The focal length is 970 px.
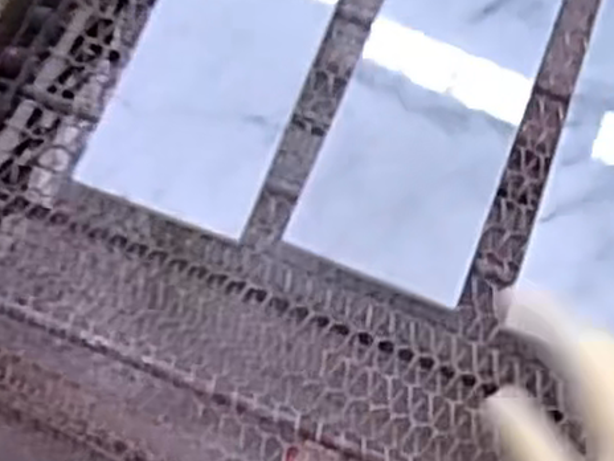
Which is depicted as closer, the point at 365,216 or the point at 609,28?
the point at 365,216

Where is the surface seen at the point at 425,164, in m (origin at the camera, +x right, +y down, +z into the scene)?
(0.070, -0.039, 0.582)

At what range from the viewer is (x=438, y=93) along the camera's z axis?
0.601 m

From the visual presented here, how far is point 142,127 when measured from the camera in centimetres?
57.9

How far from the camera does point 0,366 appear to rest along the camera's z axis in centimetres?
54.7

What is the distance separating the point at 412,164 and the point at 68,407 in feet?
0.799

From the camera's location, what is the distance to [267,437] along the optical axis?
523 millimetres

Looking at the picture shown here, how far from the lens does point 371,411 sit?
532 millimetres

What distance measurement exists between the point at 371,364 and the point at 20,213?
0.224 metres

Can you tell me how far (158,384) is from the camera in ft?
1.735

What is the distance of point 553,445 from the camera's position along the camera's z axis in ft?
1.374

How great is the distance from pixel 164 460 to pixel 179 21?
0.874 feet

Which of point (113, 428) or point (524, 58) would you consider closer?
point (113, 428)

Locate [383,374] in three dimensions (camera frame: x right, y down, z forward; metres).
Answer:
(0.042, 0.080, 0.543)

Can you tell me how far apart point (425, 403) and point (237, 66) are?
0.230m

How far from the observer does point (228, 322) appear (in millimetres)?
547

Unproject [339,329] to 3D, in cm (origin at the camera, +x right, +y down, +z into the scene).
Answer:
(1.8, 5.6, 55.1)

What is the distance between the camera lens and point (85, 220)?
577 mm

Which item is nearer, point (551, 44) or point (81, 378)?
point (81, 378)

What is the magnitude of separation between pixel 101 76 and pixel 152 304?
0.527 feet

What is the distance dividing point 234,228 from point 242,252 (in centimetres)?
1.5
